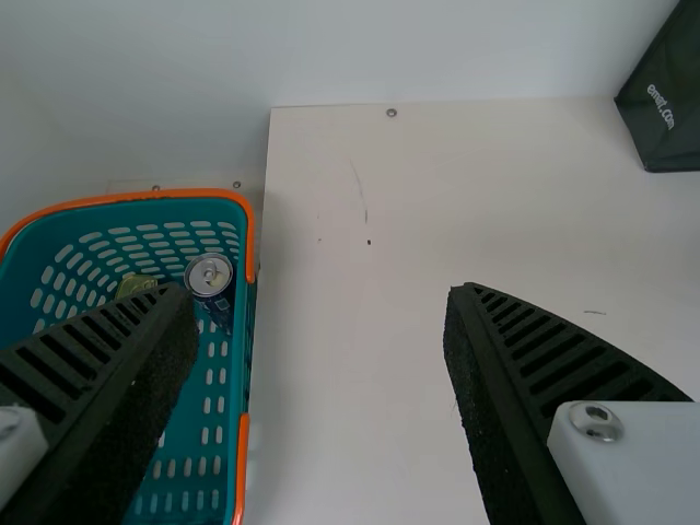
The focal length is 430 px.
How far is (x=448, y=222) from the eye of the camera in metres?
0.513

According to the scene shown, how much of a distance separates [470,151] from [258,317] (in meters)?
0.343

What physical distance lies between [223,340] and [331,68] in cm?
39.3

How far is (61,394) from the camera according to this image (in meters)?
0.075

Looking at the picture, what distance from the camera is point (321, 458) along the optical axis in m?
0.401

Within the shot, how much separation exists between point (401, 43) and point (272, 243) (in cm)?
29.2

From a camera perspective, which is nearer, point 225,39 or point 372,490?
point 372,490

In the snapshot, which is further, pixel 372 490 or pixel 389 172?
pixel 389 172

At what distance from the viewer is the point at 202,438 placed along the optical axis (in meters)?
0.511

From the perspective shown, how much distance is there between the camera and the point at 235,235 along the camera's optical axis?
53.5 cm

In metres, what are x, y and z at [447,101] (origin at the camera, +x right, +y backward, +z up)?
(0.138, -0.601, 0.219)

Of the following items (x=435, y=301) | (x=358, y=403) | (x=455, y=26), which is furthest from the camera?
(x=455, y=26)

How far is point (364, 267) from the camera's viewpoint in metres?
0.489

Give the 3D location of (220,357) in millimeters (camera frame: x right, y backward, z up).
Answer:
(-176, -579, -137)

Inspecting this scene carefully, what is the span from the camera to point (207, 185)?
2.374 ft

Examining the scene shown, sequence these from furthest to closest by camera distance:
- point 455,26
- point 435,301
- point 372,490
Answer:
point 455,26 → point 435,301 → point 372,490

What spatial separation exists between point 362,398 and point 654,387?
14.58 inches

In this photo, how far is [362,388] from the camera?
429mm

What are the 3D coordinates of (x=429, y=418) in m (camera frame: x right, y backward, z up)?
(0.077, -0.415, -0.158)

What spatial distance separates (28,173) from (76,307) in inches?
8.32

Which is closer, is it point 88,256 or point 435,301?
point 435,301

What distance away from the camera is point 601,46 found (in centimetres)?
53.0

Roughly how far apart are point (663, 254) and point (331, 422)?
41.9 centimetres
